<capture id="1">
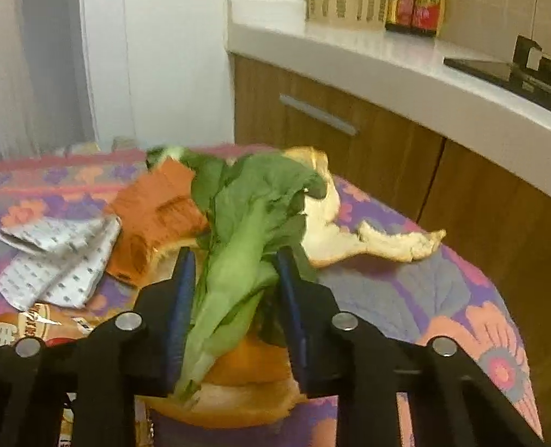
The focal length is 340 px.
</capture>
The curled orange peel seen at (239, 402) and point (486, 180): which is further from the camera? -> Point (486, 180).
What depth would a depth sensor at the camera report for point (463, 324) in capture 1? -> 7.4 inches.
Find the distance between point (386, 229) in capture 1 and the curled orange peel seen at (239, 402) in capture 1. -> 7.2 inches.
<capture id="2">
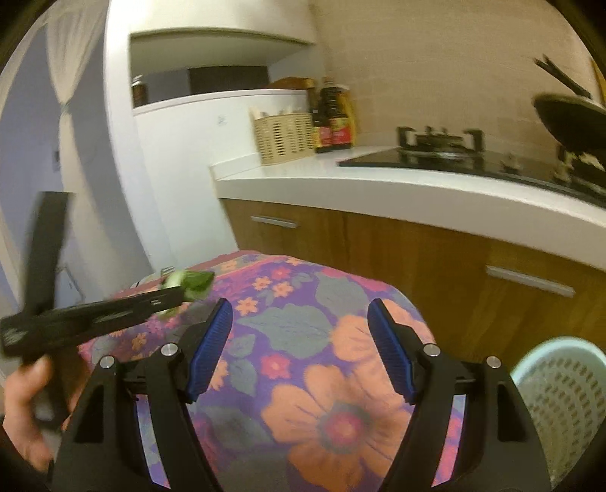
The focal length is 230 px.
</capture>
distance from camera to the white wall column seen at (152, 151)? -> 17.5 inches.
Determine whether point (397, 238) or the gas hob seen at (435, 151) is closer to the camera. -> Point (397, 238).
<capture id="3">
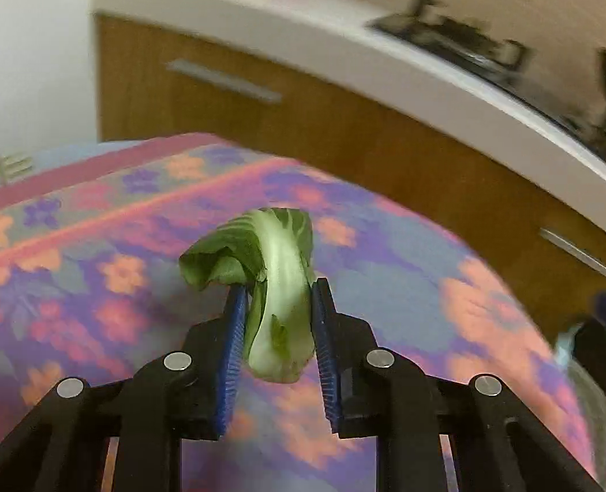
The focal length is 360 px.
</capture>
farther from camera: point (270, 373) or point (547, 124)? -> Point (547, 124).
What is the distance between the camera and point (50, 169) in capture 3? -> 8.4 inches.
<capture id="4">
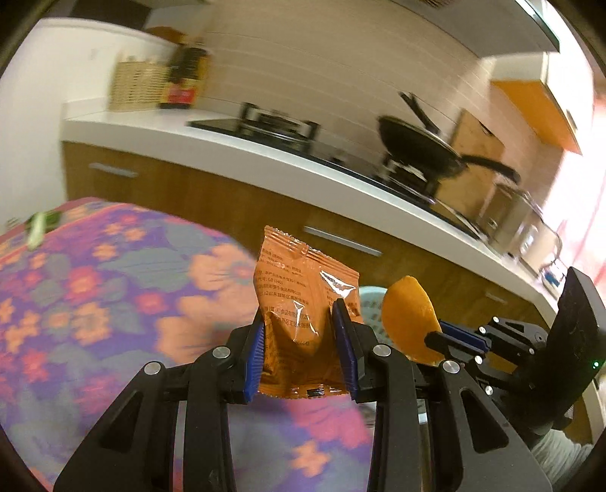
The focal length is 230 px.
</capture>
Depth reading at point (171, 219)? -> 11.3 inches.
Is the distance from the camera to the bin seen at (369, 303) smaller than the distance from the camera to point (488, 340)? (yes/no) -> No.
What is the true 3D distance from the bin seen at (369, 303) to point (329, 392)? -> 14.1 inches.
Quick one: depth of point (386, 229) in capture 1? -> 10.1 inches.
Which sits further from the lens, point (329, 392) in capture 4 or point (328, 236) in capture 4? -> Point (328, 236) in capture 4.
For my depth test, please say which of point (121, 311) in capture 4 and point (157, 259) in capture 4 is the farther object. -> Point (157, 259) in capture 4.
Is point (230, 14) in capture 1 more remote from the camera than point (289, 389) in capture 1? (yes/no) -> Yes.
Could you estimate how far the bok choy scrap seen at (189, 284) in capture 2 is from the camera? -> 8.5 inches.
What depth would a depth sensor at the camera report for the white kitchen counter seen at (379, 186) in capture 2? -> 11.1 inches.
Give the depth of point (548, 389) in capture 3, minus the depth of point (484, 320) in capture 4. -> -12.9 inches.
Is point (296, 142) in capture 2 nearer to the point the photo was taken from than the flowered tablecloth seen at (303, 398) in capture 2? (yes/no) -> No.
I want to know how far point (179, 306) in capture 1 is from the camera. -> 3.4 inches.
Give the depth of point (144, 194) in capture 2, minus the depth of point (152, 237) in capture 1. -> 10.4 inches.
